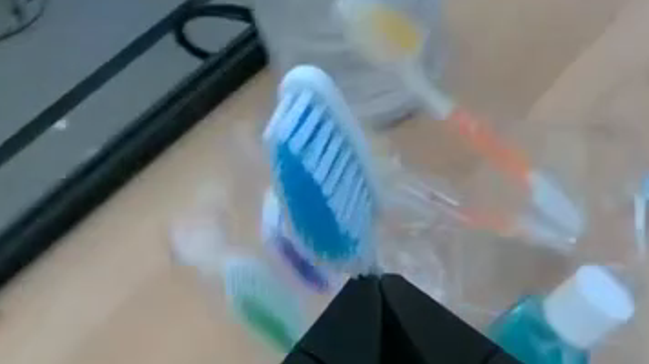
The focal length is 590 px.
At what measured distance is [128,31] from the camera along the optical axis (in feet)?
6.056

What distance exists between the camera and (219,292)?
32.1 cm

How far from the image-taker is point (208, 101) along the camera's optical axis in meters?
0.390

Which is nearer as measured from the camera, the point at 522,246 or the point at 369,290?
the point at 369,290

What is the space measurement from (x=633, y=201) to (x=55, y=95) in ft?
5.751

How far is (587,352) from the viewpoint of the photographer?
216 mm

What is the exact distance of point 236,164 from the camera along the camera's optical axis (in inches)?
14.43

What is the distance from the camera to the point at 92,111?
5.508 ft

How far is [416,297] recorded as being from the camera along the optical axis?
0.307ft

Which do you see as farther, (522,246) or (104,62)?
(104,62)

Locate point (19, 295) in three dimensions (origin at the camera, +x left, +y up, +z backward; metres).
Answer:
(0.179, -0.067, -0.342)

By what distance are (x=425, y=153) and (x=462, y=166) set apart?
23 millimetres

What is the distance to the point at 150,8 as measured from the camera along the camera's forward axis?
6.204 ft

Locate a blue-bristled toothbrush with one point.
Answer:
(319,192)

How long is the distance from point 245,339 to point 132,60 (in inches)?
63.75

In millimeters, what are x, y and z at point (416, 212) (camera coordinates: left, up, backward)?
(-51, -17, -326)

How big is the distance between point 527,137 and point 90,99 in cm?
160.0

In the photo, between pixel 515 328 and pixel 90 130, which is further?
pixel 90 130
